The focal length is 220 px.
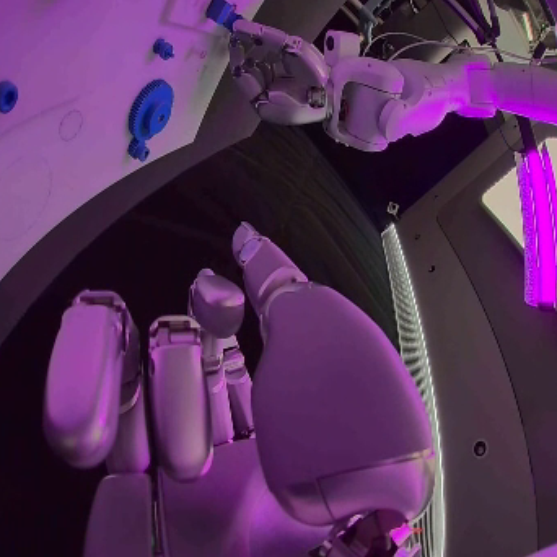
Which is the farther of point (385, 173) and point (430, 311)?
point (385, 173)

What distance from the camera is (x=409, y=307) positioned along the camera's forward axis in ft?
6.598

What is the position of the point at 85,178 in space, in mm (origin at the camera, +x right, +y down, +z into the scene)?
(-199, -91, 169)

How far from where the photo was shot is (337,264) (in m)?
1.575

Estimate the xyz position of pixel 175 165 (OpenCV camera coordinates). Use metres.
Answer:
(-0.207, -0.189, 0.399)

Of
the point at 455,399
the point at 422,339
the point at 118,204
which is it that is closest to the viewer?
the point at 118,204

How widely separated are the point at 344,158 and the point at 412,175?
2.976 ft

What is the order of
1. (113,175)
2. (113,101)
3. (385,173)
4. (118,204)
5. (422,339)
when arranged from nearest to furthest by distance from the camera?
(113,101) → (113,175) → (118,204) → (422,339) → (385,173)

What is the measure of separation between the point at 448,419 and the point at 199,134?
1895 millimetres

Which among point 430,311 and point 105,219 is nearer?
point 105,219

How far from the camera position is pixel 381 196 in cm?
268.8

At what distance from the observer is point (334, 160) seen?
8.369 ft

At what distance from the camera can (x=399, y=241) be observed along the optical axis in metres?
2.565

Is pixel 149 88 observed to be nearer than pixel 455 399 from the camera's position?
Yes

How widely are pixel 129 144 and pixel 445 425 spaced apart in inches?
76.17

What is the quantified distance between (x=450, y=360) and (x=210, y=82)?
197.4 centimetres

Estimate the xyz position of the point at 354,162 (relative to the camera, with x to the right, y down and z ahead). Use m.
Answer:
(0.932, -1.165, 2.519)

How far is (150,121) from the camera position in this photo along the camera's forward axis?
0.197 metres

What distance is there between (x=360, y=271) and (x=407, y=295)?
28.38 inches

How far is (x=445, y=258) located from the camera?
6.094 ft

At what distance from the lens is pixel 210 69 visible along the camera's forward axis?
0.262 metres

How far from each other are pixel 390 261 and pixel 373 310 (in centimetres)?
110.7

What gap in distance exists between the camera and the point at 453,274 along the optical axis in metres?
1.699
